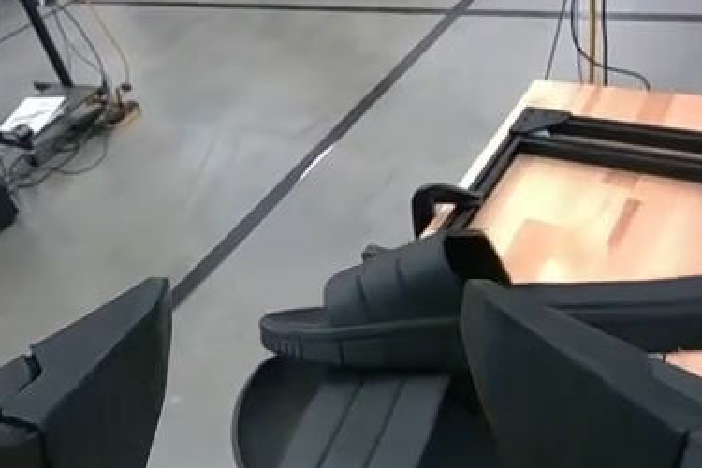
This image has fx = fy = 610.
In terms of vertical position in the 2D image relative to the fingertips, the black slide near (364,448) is further down.
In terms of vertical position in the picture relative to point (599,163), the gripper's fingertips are further down.
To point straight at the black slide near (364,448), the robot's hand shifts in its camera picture down.
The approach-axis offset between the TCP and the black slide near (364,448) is 15.5 cm.
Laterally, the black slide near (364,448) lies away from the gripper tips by 4.2 cm right.
